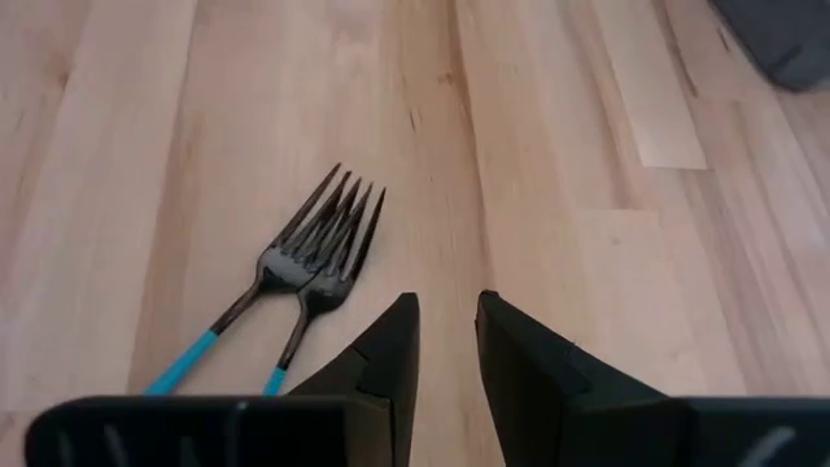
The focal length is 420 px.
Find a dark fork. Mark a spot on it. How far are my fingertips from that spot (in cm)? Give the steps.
Where the fingertips would meet: pixel (454, 307), depth: about 10.9 cm
Dark fork: pixel (324, 293), depth: about 16.5 cm
Forward = object depth - fingertip depth = 16.5 - 10.9 = 5.6 cm
Right of the fingertips: about -4.5 cm
Down from the fingertips: about 0.4 cm
Total distance = sqrt(forward^2 + right^2 + down^2) = sqrt(5.6^2 + (-4.5)^2 + 0.4^2) = 7.2 cm
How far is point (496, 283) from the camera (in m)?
0.182
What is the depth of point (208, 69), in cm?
19.8
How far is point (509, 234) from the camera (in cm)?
19.3
